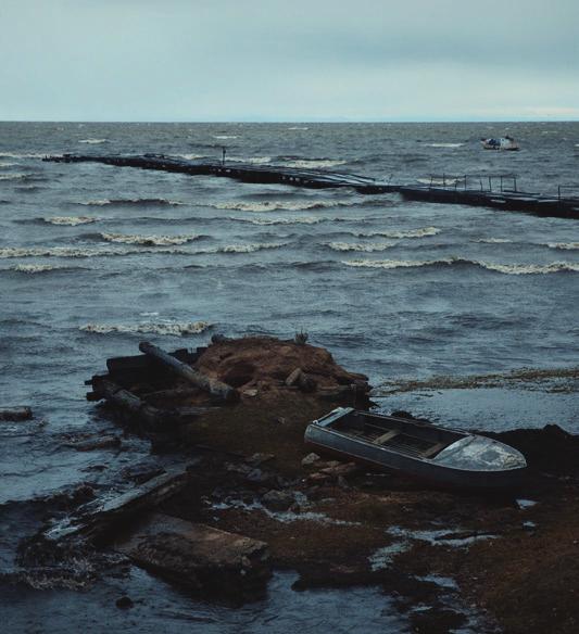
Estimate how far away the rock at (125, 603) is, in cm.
1125.0
